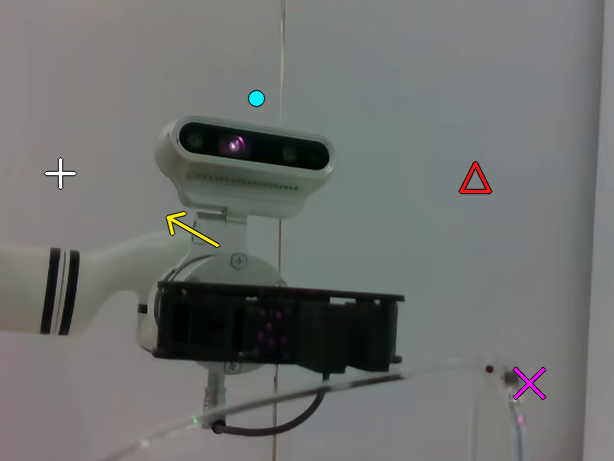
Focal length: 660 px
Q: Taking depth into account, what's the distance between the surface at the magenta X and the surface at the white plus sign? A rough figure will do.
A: 60 cm
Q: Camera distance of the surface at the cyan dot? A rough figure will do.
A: 73 cm from the camera.
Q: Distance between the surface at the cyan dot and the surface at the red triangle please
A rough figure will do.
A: I'd say 27 cm.
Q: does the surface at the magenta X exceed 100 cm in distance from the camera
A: nope
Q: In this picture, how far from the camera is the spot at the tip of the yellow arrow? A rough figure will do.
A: The camera is 74 cm from the spot at the tip of the yellow arrow.
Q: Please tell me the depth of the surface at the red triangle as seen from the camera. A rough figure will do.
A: Maybe 77 cm.
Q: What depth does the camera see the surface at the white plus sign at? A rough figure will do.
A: That's 72 cm.
